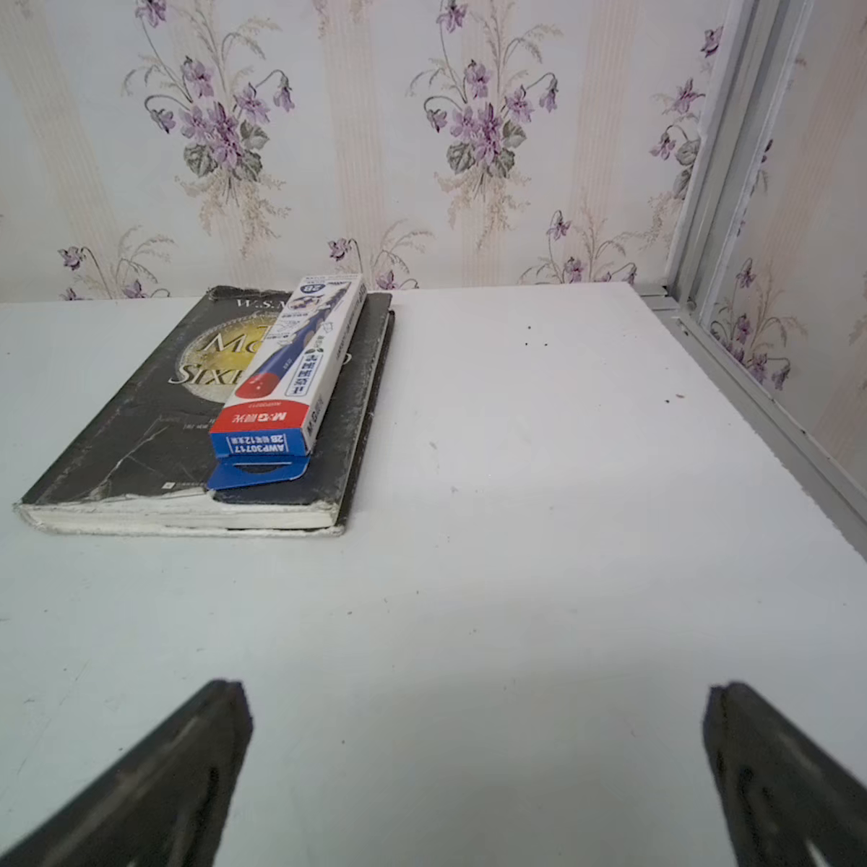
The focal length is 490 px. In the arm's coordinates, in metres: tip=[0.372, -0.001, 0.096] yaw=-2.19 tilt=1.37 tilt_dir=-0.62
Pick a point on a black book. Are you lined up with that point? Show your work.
Black book: pixel (126, 480)
Going straight down, the gripper lands at: (463, 853)
Gap right in the image ~ -0.169 m
Gap up in the image ~ 0.129 m
Image right, in the arm's axes = (cos(yaw), sin(yaw)) = (cos(-2.19), sin(-2.19)) = (-0.580, -0.814)
Image up, in the arm's axes = (-sin(yaw), cos(yaw)) = (0.814, -0.580)
Move = gap right * image right + gap up * image up = -0.169 * (-0.580, -0.814) + 0.129 * (0.814, -0.580) = (0.203, 0.063) m
Goal = tip + move = (0.372, -0.001) + (0.203, 0.063) = (0.575, 0.062) m
Length of the move = sqrt(0.203**2 + 0.063**2) = 0.213 m
Lined up (within 0.02 m)? 0.213 >= 0.02, so no
